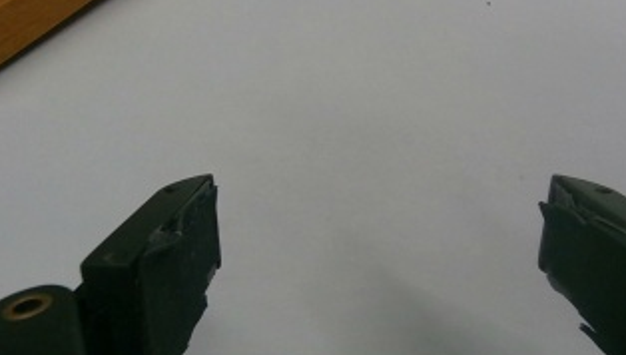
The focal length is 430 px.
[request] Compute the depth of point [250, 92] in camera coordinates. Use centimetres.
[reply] 18.2
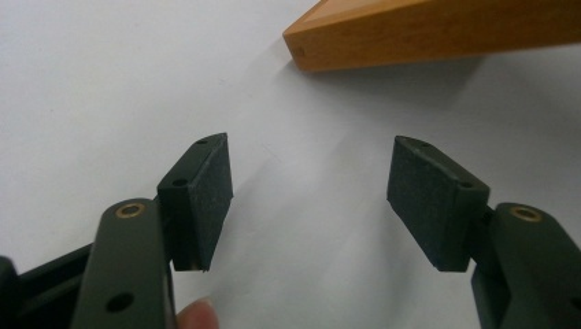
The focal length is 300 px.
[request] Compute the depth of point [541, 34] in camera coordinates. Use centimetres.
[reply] 7.7
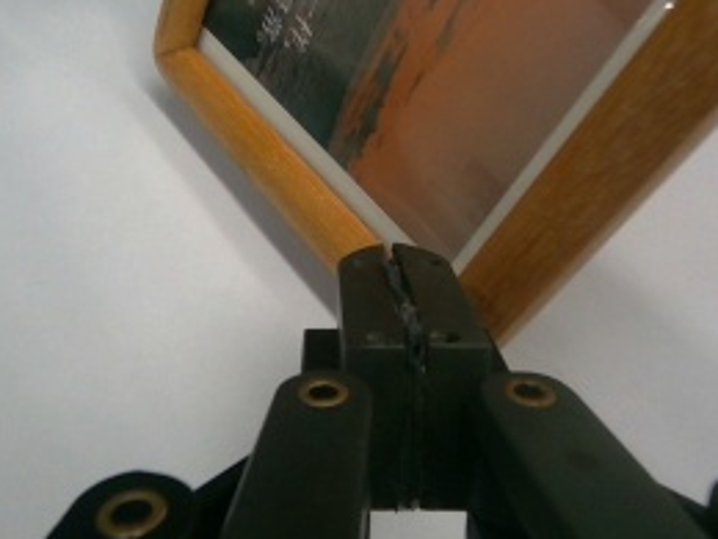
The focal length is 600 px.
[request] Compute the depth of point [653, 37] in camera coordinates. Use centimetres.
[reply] 8.5
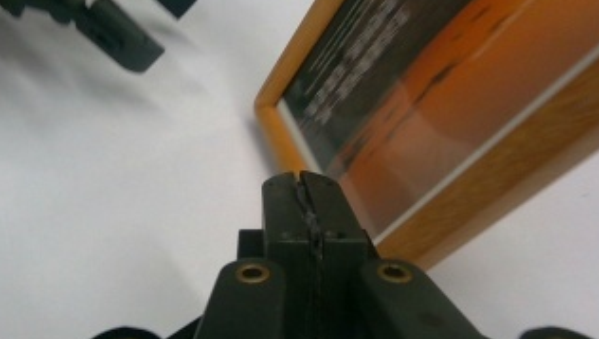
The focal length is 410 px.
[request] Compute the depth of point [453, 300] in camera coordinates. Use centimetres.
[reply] 18.0
